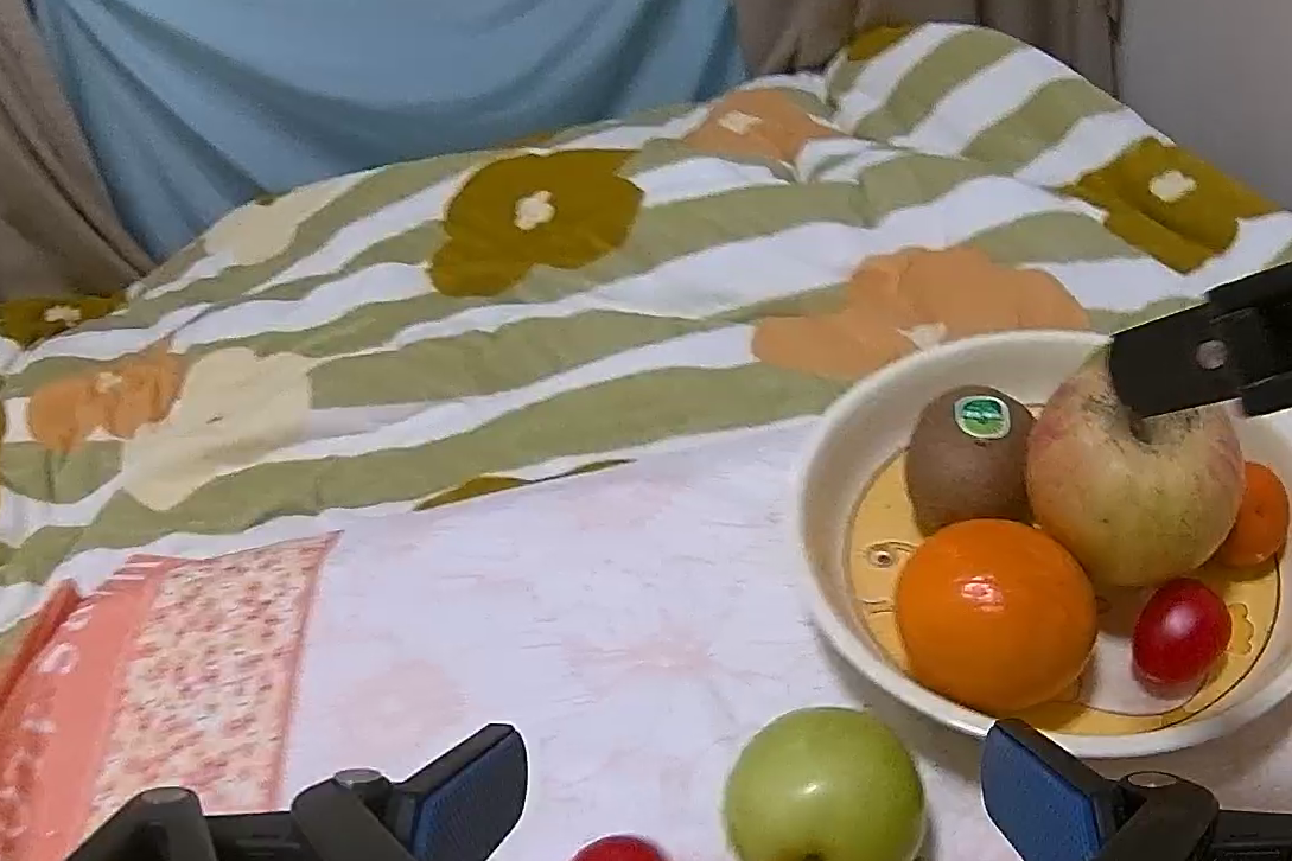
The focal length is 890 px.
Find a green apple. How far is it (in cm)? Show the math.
Location: (823, 802)
Edges: (724, 807), (924, 807)
Size in pixels = 924 - 724 = 200 px
Actual size ~ 5.2 cm
Distance = focal length * actual size / size in pixels = 890 * 5.2 / 200 = 23.1 cm
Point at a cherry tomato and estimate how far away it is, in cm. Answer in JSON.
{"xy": [1179, 636], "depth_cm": 25.2}
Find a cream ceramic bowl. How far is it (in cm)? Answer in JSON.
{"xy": [850, 491], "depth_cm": 33.5}
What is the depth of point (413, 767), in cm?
29.0
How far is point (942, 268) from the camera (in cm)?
76.8
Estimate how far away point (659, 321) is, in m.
0.78
